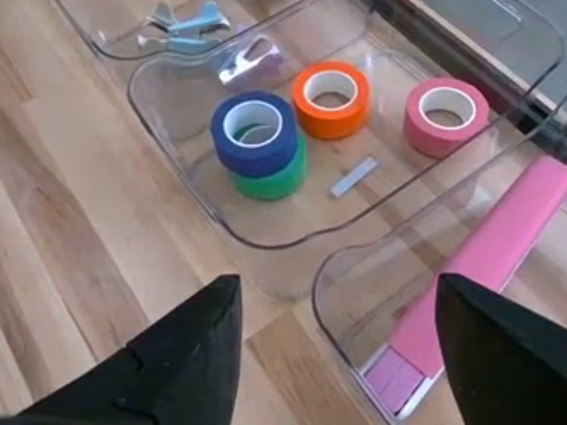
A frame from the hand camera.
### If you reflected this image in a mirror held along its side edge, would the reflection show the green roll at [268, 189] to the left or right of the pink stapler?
right

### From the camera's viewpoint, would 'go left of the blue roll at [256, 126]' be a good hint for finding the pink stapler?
no

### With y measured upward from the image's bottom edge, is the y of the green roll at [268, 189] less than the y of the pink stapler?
no

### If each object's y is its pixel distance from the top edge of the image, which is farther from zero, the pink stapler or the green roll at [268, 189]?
the pink stapler

